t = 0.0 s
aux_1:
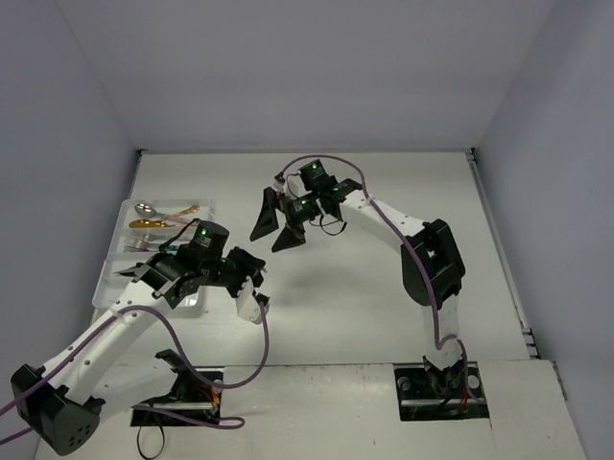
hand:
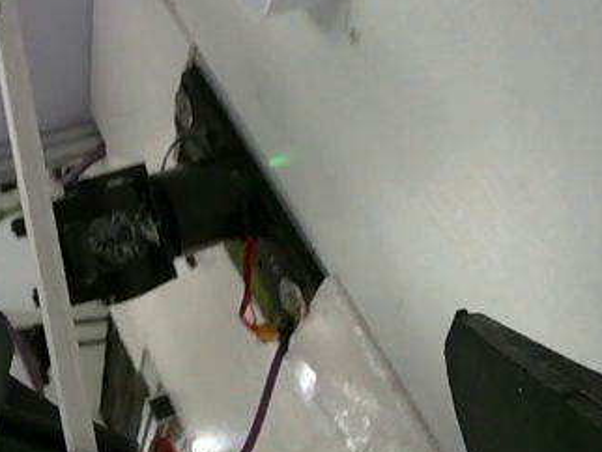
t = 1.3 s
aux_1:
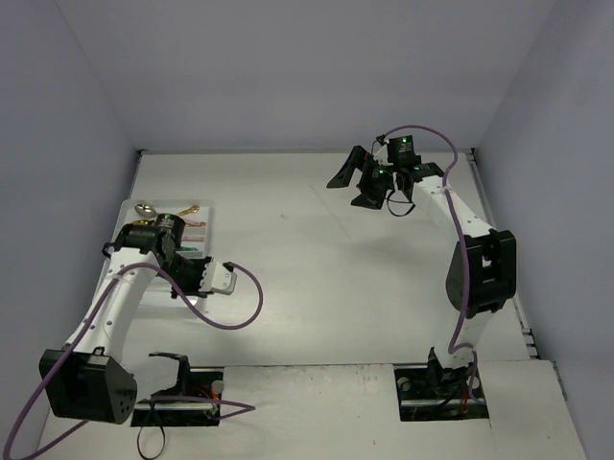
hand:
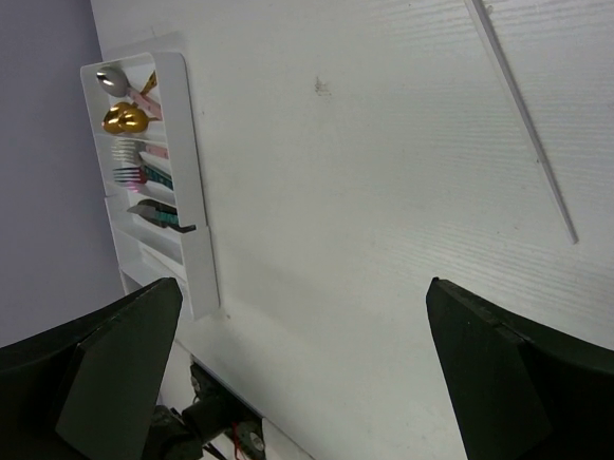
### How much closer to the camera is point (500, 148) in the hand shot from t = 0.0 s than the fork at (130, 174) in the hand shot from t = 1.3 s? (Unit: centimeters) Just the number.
34.3

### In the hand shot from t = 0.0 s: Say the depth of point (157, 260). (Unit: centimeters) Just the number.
46.3

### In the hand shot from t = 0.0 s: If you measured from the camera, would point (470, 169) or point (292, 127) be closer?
point (470, 169)

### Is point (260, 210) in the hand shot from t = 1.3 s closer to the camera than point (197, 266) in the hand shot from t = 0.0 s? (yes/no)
yes

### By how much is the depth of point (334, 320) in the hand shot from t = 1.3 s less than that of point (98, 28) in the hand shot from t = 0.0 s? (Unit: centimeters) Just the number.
29.3

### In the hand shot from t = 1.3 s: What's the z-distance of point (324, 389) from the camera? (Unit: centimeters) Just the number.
45.6

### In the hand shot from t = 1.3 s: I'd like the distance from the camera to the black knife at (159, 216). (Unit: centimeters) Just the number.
61.6

